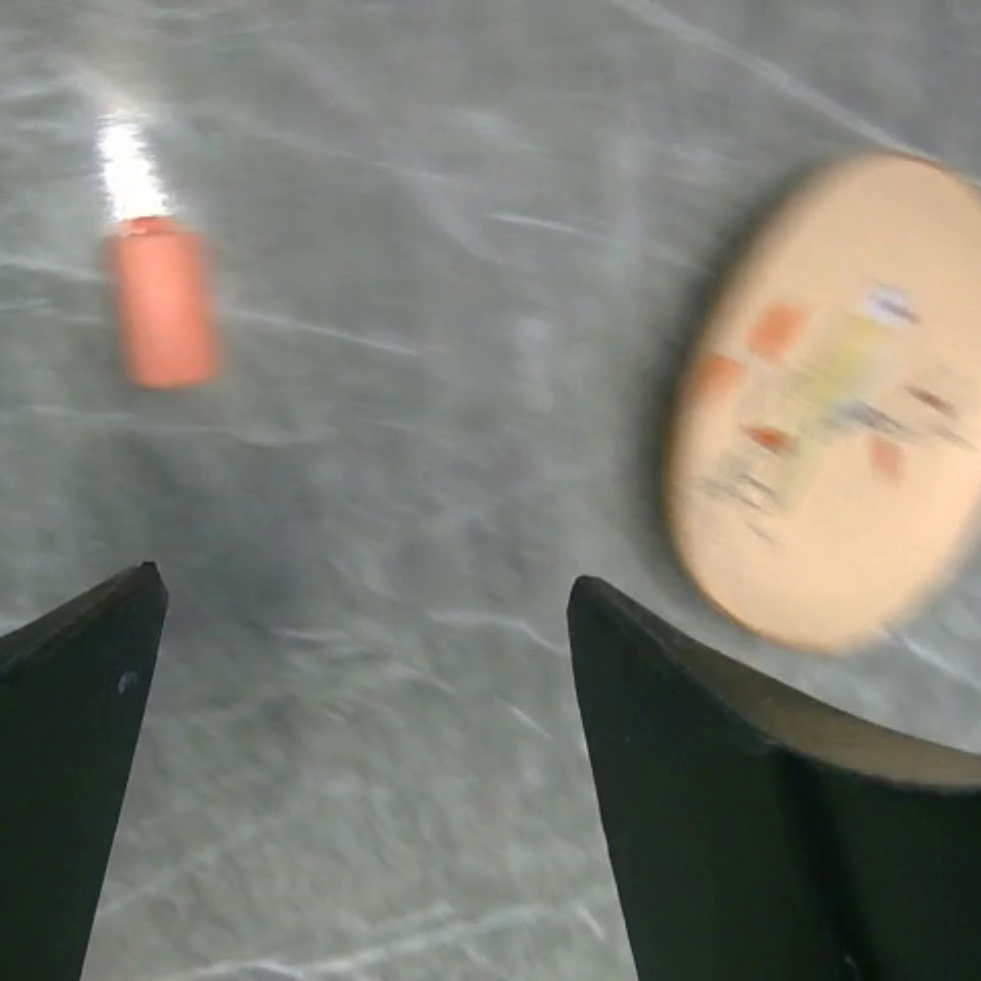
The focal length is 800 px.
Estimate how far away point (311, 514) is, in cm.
26.1
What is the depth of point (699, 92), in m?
0.29
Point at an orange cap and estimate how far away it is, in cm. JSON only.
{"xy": [162, 270], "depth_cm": 21.3}
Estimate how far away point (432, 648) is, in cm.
29.4
